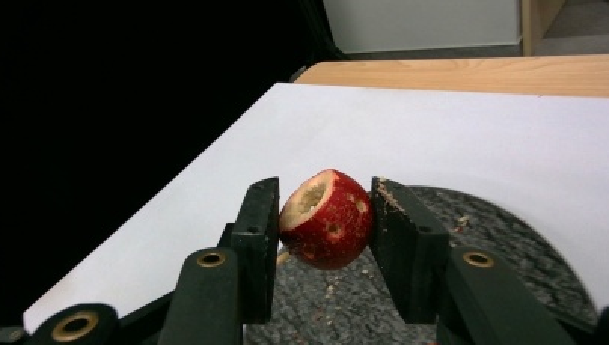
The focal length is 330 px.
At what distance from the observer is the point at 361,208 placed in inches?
3.60

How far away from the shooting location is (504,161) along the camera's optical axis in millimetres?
270

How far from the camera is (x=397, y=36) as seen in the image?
56.85 inches

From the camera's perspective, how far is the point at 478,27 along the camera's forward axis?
1.257m

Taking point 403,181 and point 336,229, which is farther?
point 403,181

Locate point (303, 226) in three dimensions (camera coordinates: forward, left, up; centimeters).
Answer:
(8.9, 0.0, -1.5)

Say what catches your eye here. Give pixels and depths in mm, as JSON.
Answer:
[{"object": "dark plate", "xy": [523, 249], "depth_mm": 198}]

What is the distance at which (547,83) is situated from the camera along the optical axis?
0.326 m

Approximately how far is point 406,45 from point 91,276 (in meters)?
1.438

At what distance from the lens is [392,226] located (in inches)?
3.29

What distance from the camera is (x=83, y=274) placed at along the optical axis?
0.430m

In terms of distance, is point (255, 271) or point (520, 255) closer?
point (255, 271)

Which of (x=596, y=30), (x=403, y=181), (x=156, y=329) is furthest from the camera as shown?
(x=596, y=30)

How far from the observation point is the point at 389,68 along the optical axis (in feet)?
1.537

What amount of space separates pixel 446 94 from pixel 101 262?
0.480 metres

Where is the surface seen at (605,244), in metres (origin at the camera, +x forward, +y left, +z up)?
(0.200, -0.182, -0.044)

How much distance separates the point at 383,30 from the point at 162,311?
1585mm

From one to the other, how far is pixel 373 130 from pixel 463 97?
0.098 m
